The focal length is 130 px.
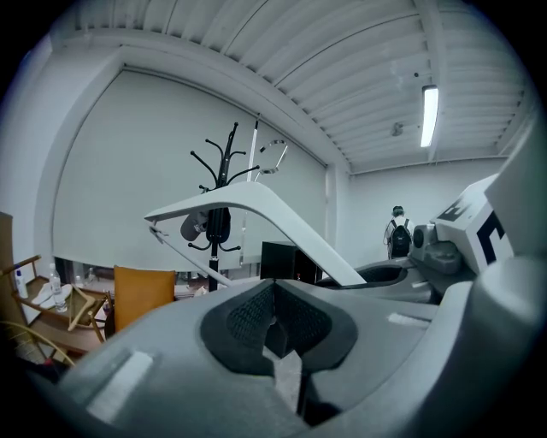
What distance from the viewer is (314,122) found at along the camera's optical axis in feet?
5.964

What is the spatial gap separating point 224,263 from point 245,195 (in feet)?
3.805

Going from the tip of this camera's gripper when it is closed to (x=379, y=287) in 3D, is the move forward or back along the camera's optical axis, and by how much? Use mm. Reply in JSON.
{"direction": "back", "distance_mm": 35}

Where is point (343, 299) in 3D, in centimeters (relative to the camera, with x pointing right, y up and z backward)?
(4.0, -4.7, -6.1)

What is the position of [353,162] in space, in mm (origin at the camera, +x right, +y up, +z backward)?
(2078, 1435, -2909)

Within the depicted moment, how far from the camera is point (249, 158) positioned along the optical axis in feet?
4.474

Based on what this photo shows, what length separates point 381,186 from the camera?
2.618 metres

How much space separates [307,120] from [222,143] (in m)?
1.404

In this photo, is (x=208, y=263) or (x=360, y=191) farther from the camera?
(x=360, y=191)

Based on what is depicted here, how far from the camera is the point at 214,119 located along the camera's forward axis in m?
1.091

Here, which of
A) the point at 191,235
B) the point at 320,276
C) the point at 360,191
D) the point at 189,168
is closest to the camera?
the point at 191,235

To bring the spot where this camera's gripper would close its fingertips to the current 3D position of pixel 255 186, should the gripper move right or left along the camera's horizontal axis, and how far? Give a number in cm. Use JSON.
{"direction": "left", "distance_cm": 3.3}

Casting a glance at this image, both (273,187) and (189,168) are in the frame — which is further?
(273,187)

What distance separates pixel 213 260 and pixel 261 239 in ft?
2.713

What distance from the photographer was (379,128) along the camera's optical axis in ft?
5.283

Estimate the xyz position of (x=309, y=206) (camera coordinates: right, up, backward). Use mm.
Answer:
(605, 190, -2110)

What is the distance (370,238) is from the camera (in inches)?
104.92

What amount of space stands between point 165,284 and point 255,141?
1.644 meters

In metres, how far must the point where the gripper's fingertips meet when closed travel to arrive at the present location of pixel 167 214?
0.228

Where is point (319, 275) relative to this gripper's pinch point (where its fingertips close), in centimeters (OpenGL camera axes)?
(42.5, -49.8, -101.9)

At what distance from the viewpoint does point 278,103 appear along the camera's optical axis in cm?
134.1

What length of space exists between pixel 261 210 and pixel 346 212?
3.106 metres

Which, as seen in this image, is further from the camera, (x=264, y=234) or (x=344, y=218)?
(x=344, y=218)

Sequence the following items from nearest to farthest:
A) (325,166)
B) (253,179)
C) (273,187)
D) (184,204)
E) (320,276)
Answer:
(184,204)
(320,276)
(253,179)
(273,187)
(325,166)

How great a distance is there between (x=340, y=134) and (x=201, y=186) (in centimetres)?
254.8

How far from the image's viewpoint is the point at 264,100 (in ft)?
4.116

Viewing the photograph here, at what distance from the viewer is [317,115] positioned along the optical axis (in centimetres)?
165.9
